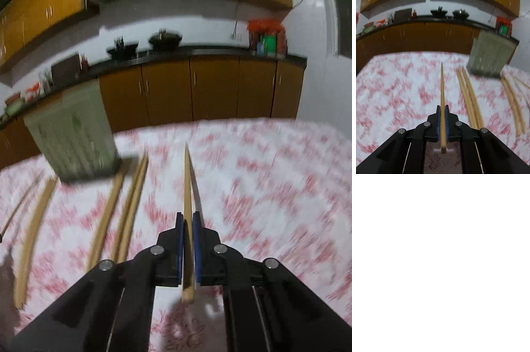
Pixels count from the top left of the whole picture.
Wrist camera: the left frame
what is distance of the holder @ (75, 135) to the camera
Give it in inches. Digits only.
8.1
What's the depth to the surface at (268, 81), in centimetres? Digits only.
115.7
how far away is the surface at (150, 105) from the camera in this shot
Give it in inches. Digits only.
51.2
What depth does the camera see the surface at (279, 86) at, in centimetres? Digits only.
118.2
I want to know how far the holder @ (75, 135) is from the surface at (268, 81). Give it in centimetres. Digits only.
158.1
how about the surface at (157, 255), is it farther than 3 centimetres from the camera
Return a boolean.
true
